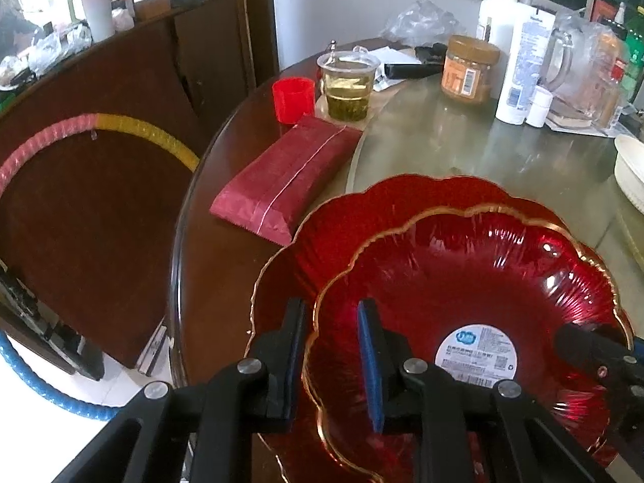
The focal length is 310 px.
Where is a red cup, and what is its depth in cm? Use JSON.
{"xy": [293, 99], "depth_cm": 35.6}
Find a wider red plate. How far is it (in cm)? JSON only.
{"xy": [299, 258], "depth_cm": 15.2}
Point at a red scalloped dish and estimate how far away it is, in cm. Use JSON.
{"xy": [462, 283], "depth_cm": 16.0}
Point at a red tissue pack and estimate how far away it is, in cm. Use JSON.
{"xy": [289, 182], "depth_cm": 27.5}
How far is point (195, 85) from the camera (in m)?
1.048
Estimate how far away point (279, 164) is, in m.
0.291
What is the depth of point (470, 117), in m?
0.376
